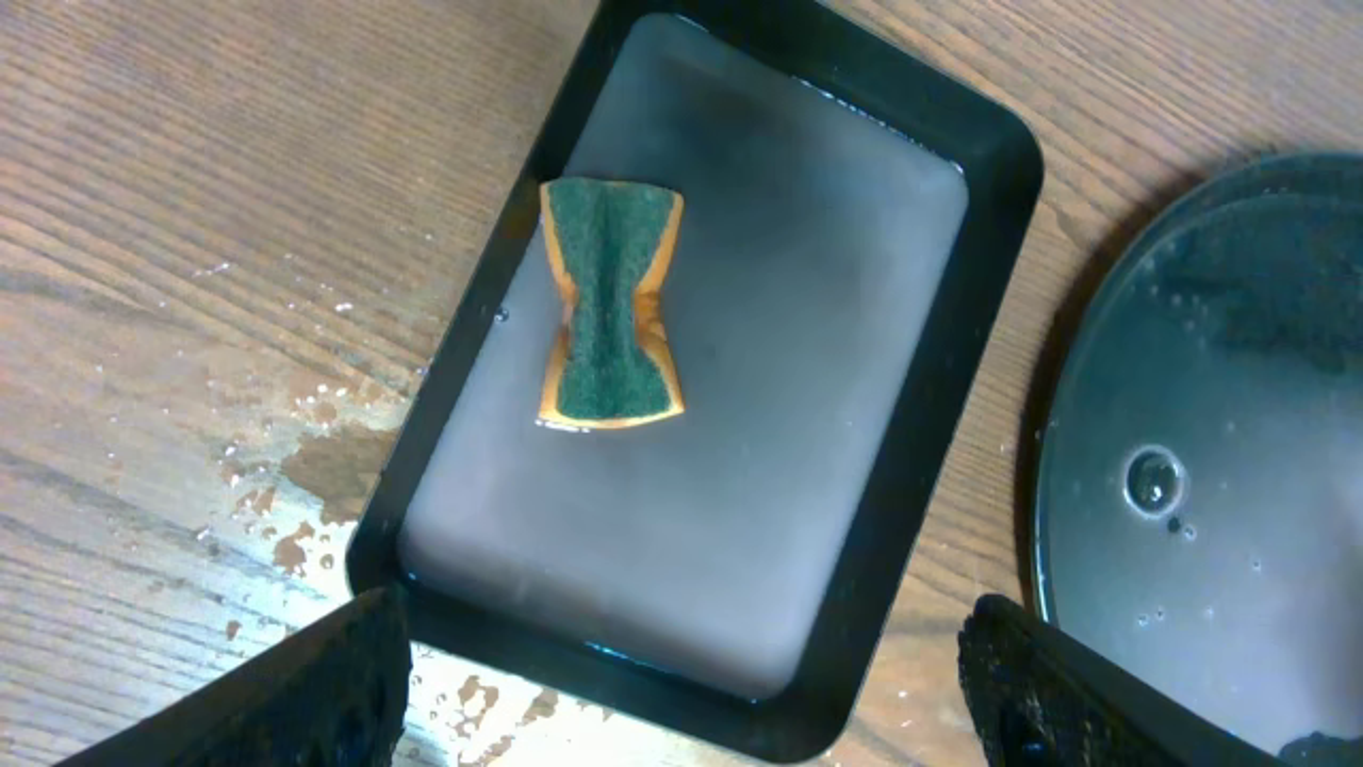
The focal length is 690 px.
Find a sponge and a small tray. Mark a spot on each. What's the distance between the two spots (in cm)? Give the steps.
Sponge: at (612, 305), depth ≈ 24.7 cm
Small tray: at (855, 427), depth ≈ 29.8 cm
Difference across the image ≈ 10.9 cm
Depth difference = 29.8 - 24.7 = 5.1 cm
Straight-line distance = sqrt(difference across the image^2 + depth difference^2) = sqrt(10.9^2 + 5.1^2) = 12.0 cm
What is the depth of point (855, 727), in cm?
29.6
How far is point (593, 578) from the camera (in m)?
0.273
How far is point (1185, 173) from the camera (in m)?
0.342
